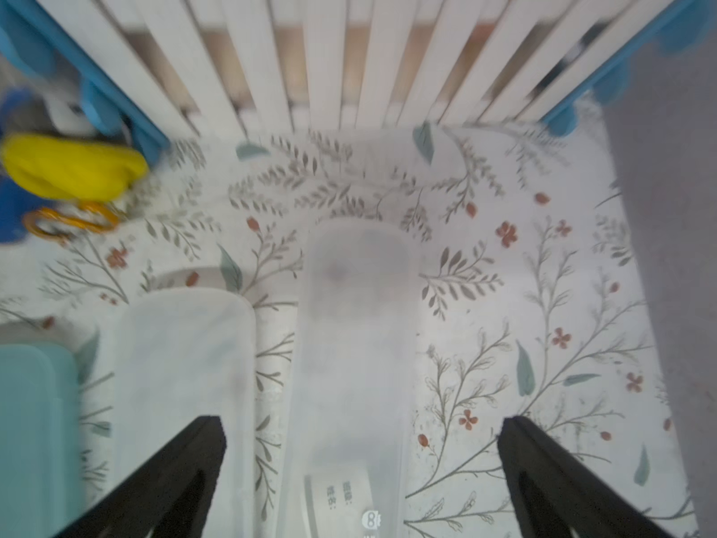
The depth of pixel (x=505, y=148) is 226 mm.
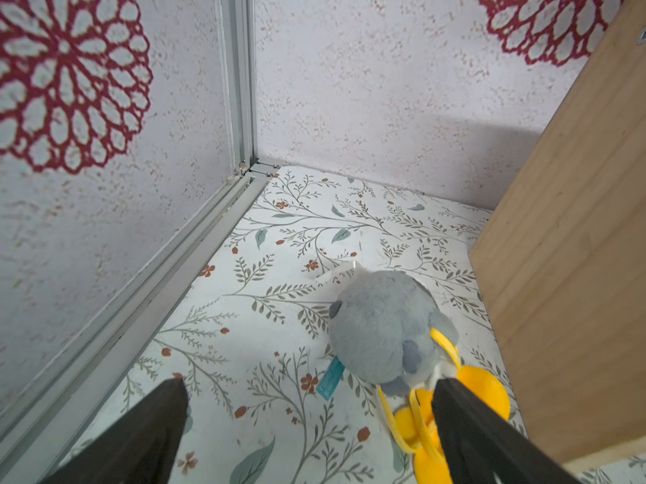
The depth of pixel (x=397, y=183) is 468 mm.
